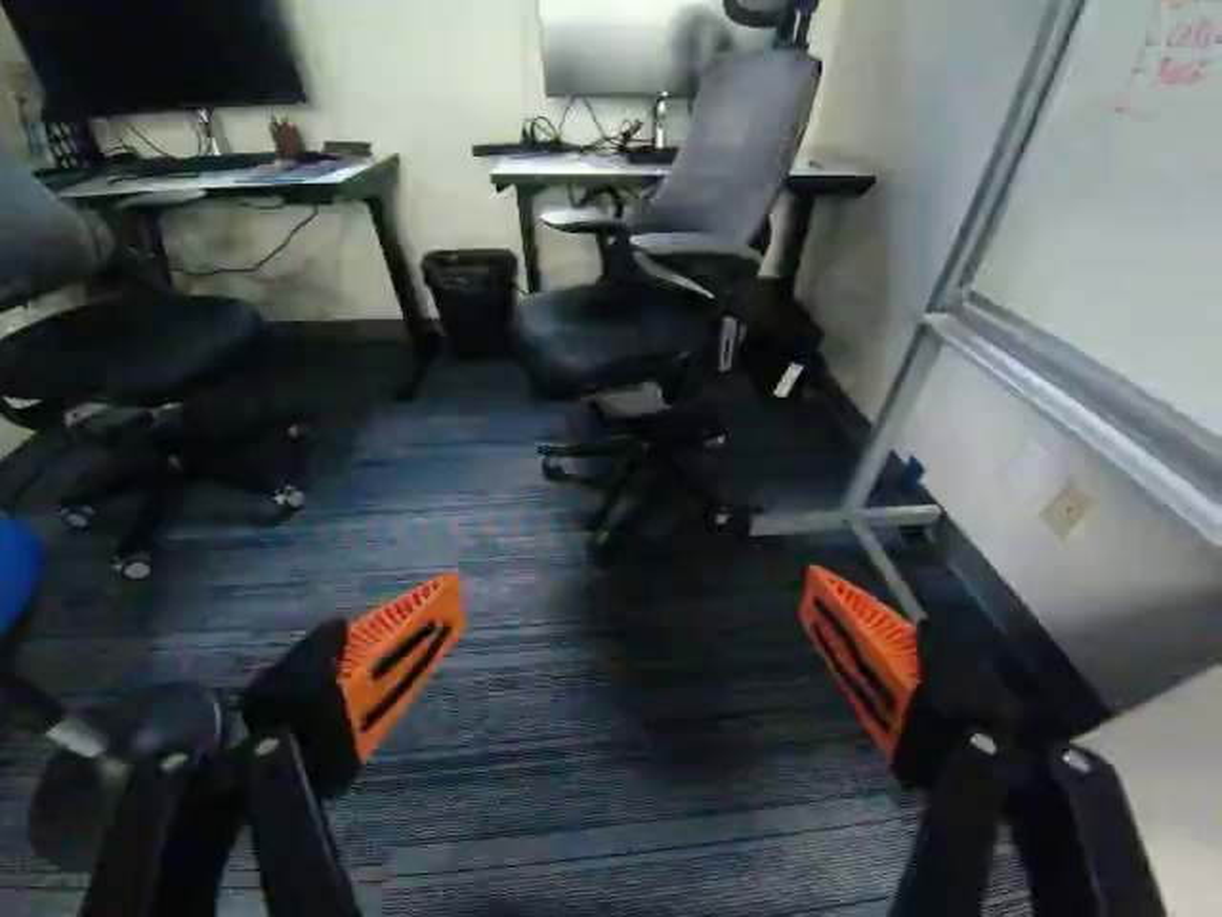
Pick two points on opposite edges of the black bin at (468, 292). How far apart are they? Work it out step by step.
Actual size ≈ 45.4 cm
Edge pixels: (468, 249), (468, 360)
Size in pixels = 360 - 249 = 111 px
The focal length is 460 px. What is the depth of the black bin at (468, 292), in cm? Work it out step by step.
Depth = focal length × actual size / size in pixels = 460 × 45.4 / 111 = 188.1 cm
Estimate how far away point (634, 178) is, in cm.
141.7
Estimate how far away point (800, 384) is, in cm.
182.8
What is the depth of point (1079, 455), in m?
0.880
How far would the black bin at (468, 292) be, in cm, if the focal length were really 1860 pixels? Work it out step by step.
Depth = focal length × actual size / size in pixels = 1860 × 45.4 / 111 = 760.8 cm
